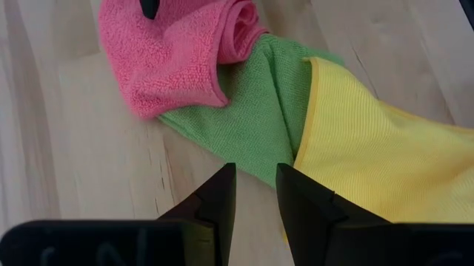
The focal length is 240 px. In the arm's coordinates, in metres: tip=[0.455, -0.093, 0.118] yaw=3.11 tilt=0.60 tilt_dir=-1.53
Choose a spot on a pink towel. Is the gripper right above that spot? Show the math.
Pink towel: pixel (167, 51)
Going straight down, the gripper lands at: (256, 187)
Offset right in the picture ~ -0.075 m
Offset up in the picture ~ 0.110 m
Picture right, in the arm's axes = (cos(yaw), sin(yaw)) = (cos(3.11), sin(3.11)) = (-1.000, 0.032)
Picture up, in the arm's axes = (-sin(yaw), cos(yaw)) = (-0.032, -1.000)
Move = offset right * picture right + offset up * picture up = -0.075 * (-1.000, 0.032) + 0.110 * (-0.032, -1.000) = (0.071, -0.112) m
New position = tip + move = (0.455, -0.093) + (0.071, -0.112) = (0.526, -0.205) m
Length of the move = sqrt(0.071**2 + (-0.112)**2) = 0.133 m
Lined up (within 0.02 m)? 0.133 >= 0.02, so no
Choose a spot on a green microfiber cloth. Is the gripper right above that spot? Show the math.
Green microfiber cloth: pixel (249, 131)
Going straight down, the gripper lands at: (256, 187)
Offset right in the picture ~ -0.006 m
Offset up in the picture ~ 0.047 m
Picture right, in the arm's axes = (cos(yaw), sin(yaw)) = (cos(3.11), sin(3.11)) = (-1.000, 0.032)
Picture up, in the arm's axes = (-sin(yaw), cos(yaw)) = (-0.032, -1.000)
Move = offset right * picture right + offset up * picture up = -0.006 * (-1.000, 0.032) + 0.047 * (-0.032, -1.000) = (0.004, -0.047) m
New position = tip + move = (0.455, -0.093) + (0.004, -0.047) = (0.459, -0.140) m
Length of the move = sqrt(0.004**2 + (-0.047)**2) = 0.047 m
Lined up (within 0.02 m)? 0.047 >= 0.02, so no
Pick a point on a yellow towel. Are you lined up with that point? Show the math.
Yellow towel: pixel (390, 158)
Going straight down, the gripper lands at: (256, 187)
Offset right in the picture ~ 0.105 m
Offset up in the picture ~ 0.020 m
Picture right, in the arm's axes = (cos(yaw), sin(yaw)) = (cos(3.11), sin(3.11)) = (-1.000, 0.032)
Picture up, in the arm's axes = (-sin(yaw), cos(yaw)) = (-0.032, -1.000)
Move = offset right * picture right + offset up * picture up = 0.105 * (-1.000, 0.032) + 0.020 * (-0.032, -1.000) = (-0.106, -0.017) m
New position = tip + move = (0.455, -0.093) + (-0.106, -0.017) = (0.349, -0.110) m
Length of the move = sqrt((-0.106)**2 + (-0.017)**2) = 0.107 m
Lined up (within 0.02 m)? 0.107 >= 0.02, so no
